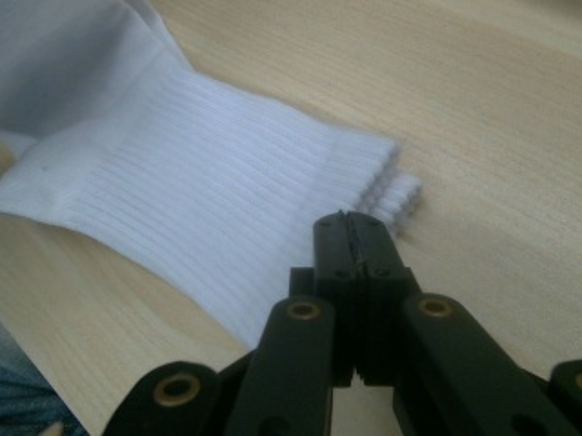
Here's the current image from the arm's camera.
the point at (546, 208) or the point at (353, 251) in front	The point at (353, 251).
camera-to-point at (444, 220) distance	11.5 centimetres.
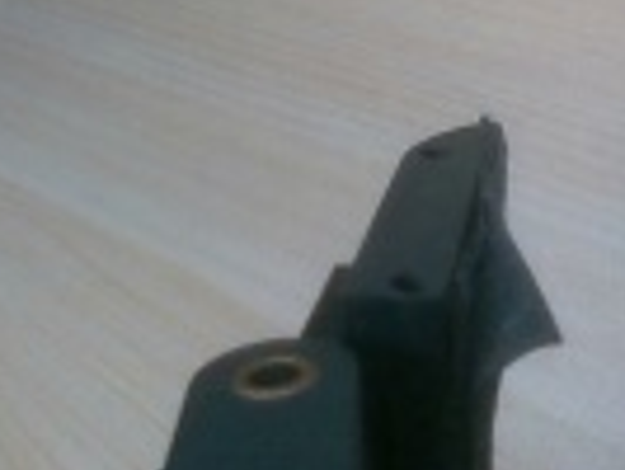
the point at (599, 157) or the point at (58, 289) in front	The point at (599, 157).
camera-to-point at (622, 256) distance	14.2 centimetres.
